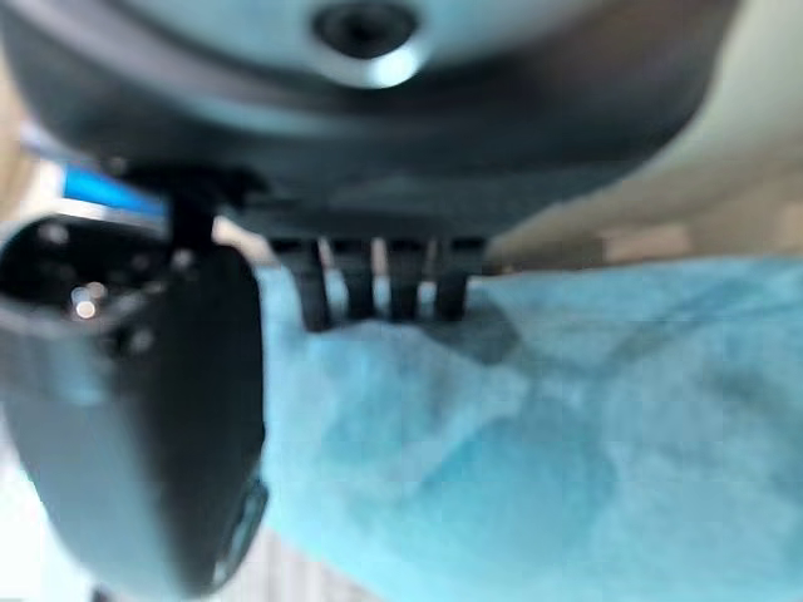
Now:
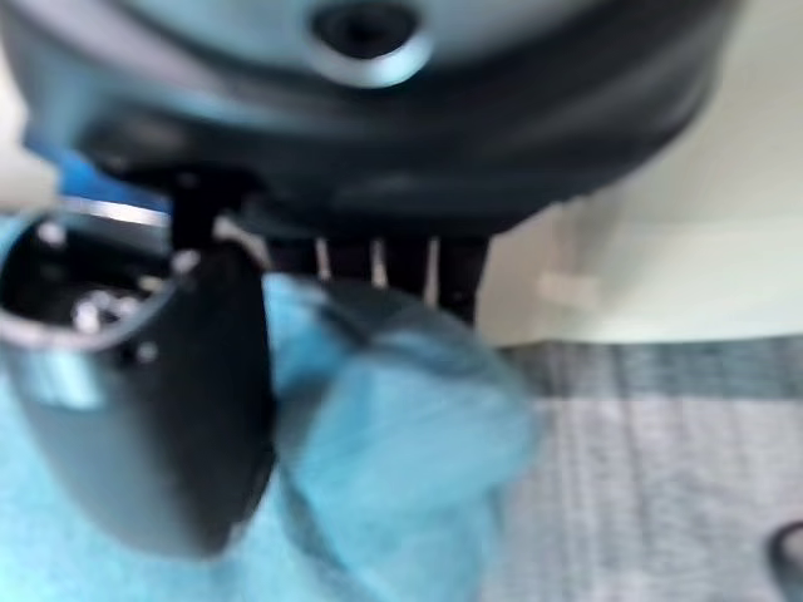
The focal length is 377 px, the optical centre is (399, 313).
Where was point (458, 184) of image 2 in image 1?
on the gripper
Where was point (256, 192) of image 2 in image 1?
on the gripper
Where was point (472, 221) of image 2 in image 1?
on the gripper
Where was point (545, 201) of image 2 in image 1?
on the gripper
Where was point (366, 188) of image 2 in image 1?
on the gripper
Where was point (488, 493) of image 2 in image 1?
out of view
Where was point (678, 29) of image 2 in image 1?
on the gripper
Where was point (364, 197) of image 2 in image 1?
on the gripper
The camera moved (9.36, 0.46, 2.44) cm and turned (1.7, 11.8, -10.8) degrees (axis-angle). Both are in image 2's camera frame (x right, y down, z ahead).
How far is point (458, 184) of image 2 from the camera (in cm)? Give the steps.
Same point in image 1: it moves with the camera, so can't triangulate
Depth ≈ 6.0 cm
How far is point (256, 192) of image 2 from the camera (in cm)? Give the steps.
Same point in image 1: it moves with the camera, so can't triangulate
Depth ≈ 6.3 cm
